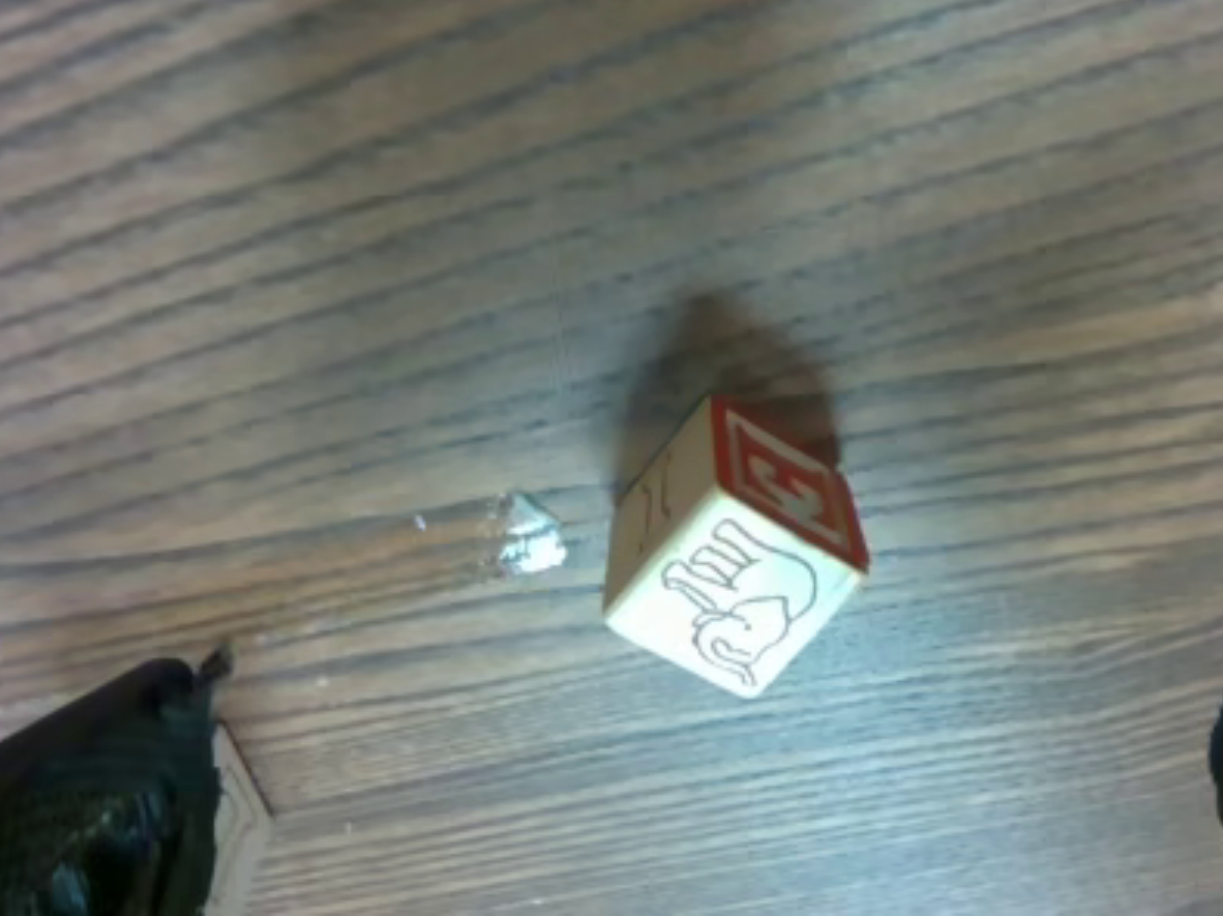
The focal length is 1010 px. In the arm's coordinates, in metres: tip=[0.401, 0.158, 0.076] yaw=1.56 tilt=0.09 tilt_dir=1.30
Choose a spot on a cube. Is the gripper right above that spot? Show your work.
Cube: pixel (737, 544)
Where the gripper would land: (696, 350)
Offset right in the image ≈ 0.004 m
Offset up in the image ≈ -0.017 m
Image right, in the arm's axes = (cos(yaw), sin(yaw)) = (cos(1.56), sin(1.56)) = (0.011, 1.000)
Image up, in the arm's axes = (-sin(yaw), cos(yaw)) = (-1.000, 0.011)
Move = offset right · image right + offset up · image up = 0.004 · (0.011, 1.000) + (-0.017) · (-1.000, 0.011) = (0.017, 0.004) m
Goal = tip + move = (0.401, 0.158) + (0.017, 0.004) = (0.418, 0.162) m
Distance to move = √(0.017² + 0.004²) = 0.017 m
Lined up (within 0.02 m)? 0.017 < 0.02, so yes
